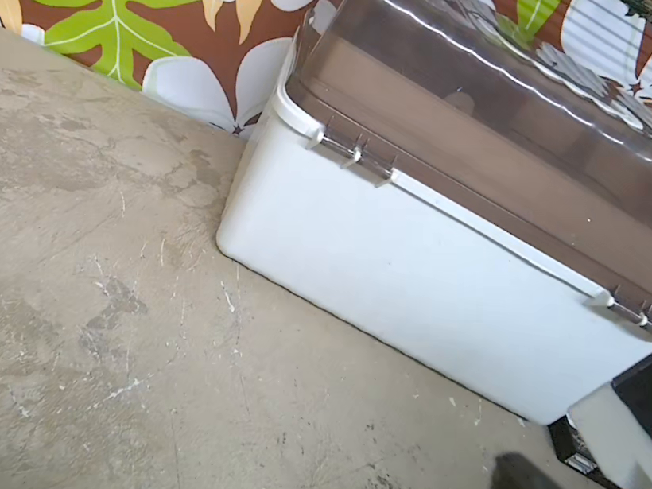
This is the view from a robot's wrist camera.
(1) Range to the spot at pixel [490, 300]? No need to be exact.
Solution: 16 inches.
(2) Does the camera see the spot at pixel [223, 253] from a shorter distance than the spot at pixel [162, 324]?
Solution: No.
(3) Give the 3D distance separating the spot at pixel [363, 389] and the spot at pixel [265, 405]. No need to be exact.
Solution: 4 inches.
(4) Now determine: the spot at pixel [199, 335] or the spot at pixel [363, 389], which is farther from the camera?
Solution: The spot at pixel [363, 389].
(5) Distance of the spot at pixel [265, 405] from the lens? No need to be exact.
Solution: 14 inches.
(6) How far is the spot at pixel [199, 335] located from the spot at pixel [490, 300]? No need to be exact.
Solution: 8 inches.
